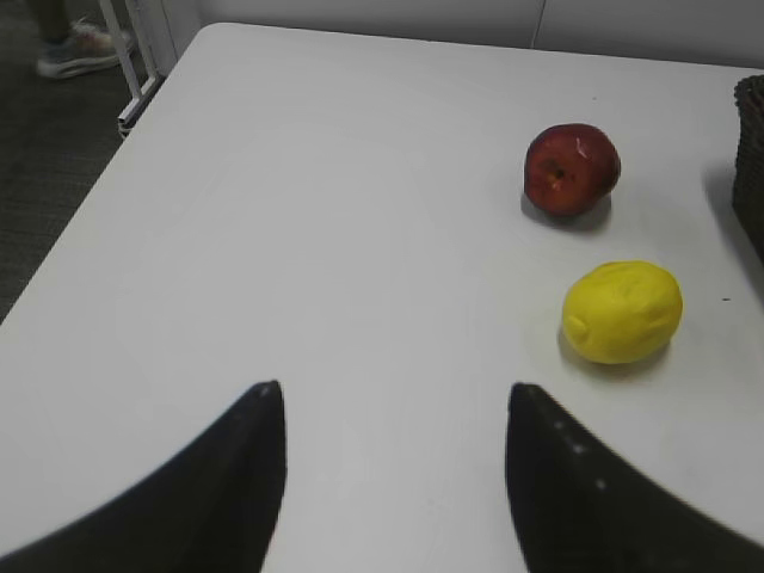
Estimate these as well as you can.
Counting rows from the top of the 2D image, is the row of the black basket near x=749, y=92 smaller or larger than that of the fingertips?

The row number is smaller for the black basket near x=749, y=92.

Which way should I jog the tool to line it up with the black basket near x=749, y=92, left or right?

For the black basket, it's right.

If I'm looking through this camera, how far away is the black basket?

I'd estimate 16.7 inches.

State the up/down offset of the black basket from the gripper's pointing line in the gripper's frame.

About 1.6 inches up.

